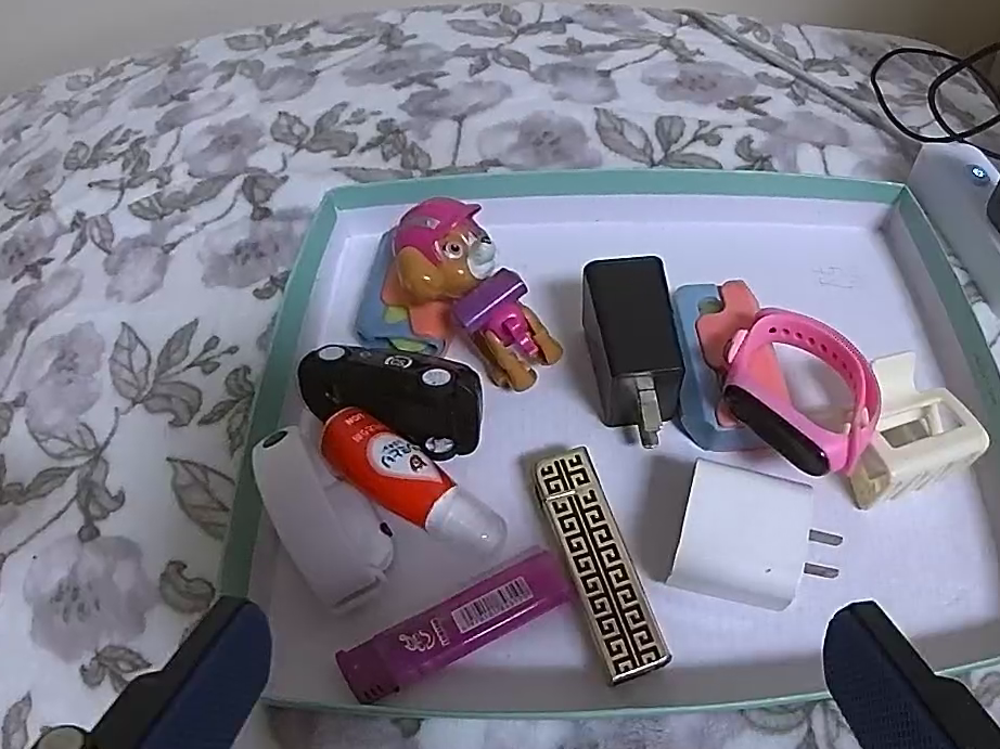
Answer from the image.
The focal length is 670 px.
**Question:** Which way in the image would the orange glue tube at (398, 472) need to slide to cover the black charger at (628, 337), left or right?
(a) right
(b) left
**Answer:** a

**Question:** Along the camera's left-right direction, which way would the pink pup toy at (446, 262) have to move to get farther from the gold-patterned bar at (601, 563): right or left?
(a) left
(b) right
**Answer:** a

**Question:** Working up from the photo's lower edge, would the black toy car at (393, 391) be met sooner than the gold-patterned bar at (601, 563)?
(a) no
(b) yes
**Answer:** a

**Question:** If the black charger at (628, 337) is pushed straight away from the orange glue tube at (398, 472), which way does the black charger at (628, 337) slide in the image, left or right?
(a) left
(b) right
**Answer:** b

**Question:** Scanning the photo bottom row first and moving up, which gets encountered earlier, the black charger at (628, 337) or the orange glue tube at (398, 472)?
(a) the black charger
(b) the orange glue tube
**Answer:** b

